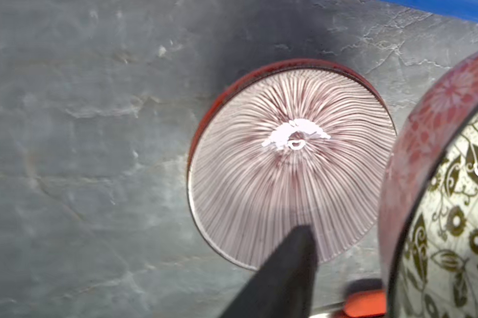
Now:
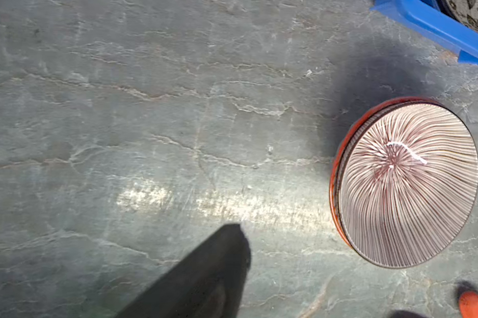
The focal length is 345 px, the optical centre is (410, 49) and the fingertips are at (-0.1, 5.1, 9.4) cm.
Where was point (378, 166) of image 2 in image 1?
[278, 147]
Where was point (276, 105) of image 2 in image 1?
[128, 101]
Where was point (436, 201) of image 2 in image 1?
[359, 173]
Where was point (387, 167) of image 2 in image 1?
[292, 145]
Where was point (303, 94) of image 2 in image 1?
[163, 79]
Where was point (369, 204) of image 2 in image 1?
[273, 192]
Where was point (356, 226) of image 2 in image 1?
[246, 230]
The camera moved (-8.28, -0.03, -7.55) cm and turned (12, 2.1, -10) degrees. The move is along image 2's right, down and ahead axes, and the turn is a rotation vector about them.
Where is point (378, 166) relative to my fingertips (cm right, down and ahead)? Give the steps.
In image 1: (278, 147)
Lens distortion: small
Without the rotation = (278, 147) rotated by (-12, -2.1, 10) degrees = (229, 204)
Disparity in x = 229 − 378 = -149 px
Pixels from centre = 229 − 410 = -181 px
Depth = (focal length × move right − pixels from centre × move ahead) ÷ disparity = (345 × (-8.28) − (-181) × (-7.55)) ÷ (-149) = (-2856.6 − 1366.55) ÷ (-149) = -4223.15 ÷ (-149) = 28.3 cm
Right of the camera ≈ -2.6 cm
Down from the camera ≈ 9.0 cm
From the fingertips = (right, down, depth) − fingertips = (-2.6, 9.0, 28.3) − (-0.1, 5.1, 9.4) = (-2.5, 3.9, 18.9) cm
Between the fingers? no
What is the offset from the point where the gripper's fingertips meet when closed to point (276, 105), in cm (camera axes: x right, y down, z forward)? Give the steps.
In image 1: (128, 101)
Lens distortion: small
Without the rotation = (128, 101) rotated by (-12, -2.1, 10) degrees = (82, 125)
Disparity in x = 82 − 276 = -194 px
Pixels from centre = 82 − 410 = -328 px
Depth = (focal length × move right − pixels from centre × move ahead) ÷ disparity = (345 × (-8.28) − (-328) × (-7.55)) ÷ (-194) = (-2856.6 − 2476.4) ÷ (-194) = -5333 ÷ (-194) = 27.5 cm
Right of the camera ≈ -10.7 cm
Down from the camera ≈ 4.2 cm
From the fingertips = (right, down, depth) − fingertips = (-10.7, 4.2, 27.5) − (-0.1, 5.1, 9.4) = (-10.6, -0.9, 18.1) cm
Between the fingers? no
